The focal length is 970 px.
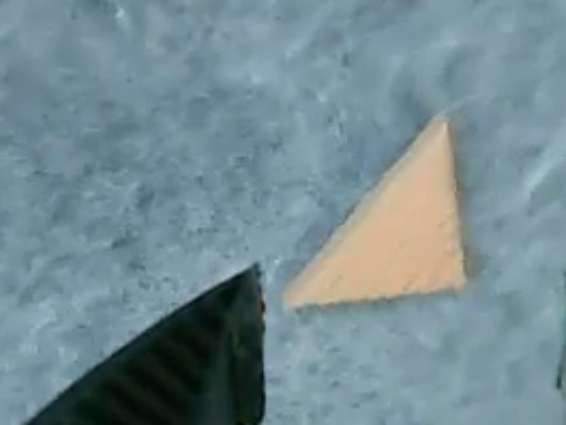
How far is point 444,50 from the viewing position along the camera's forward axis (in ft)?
0.557

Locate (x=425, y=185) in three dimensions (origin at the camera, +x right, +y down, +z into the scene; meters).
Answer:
(0.025, -0.005, 0.172)

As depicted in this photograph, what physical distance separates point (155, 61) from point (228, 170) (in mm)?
25

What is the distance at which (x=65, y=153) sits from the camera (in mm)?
184

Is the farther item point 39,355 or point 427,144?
point 39,355

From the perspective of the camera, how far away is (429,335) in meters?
0.195

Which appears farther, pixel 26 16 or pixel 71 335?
pixel 71 335

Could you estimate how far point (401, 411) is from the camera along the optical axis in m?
0.204

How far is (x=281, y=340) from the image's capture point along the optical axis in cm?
19.8

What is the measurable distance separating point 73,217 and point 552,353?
9.9 centimetres

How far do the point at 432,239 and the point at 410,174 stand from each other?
0.013 metres

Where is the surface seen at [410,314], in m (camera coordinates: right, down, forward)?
(0.025, 0.020, 0.193)

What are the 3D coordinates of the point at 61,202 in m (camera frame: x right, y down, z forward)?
(-0.043, -0.002, 0.188)

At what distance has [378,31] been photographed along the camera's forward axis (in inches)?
6.66

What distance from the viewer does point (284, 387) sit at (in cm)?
20.3

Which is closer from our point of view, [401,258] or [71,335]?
[401,258]

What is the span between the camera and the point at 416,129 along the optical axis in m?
0.176

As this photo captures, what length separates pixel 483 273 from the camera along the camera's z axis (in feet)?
0.617

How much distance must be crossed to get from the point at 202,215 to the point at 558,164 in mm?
68

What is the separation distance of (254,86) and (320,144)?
1.6cm
